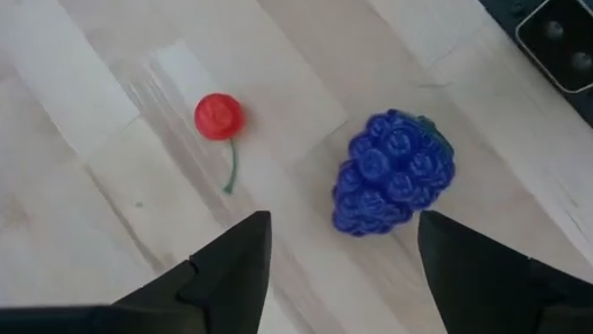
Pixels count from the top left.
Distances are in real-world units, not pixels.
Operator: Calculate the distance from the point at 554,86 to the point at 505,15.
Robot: That's roughly 4.5 cm.
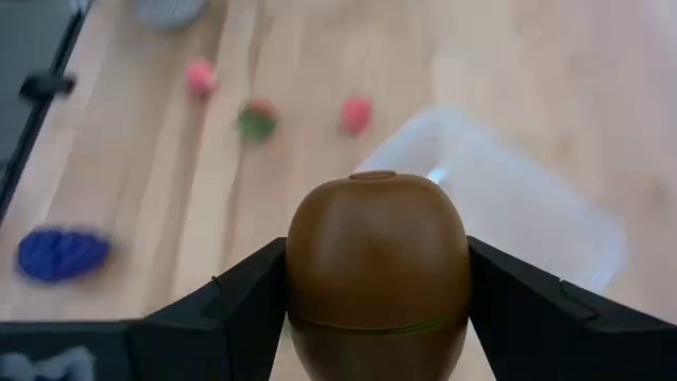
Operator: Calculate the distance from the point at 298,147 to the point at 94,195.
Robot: That's roughly 20.3 cm.
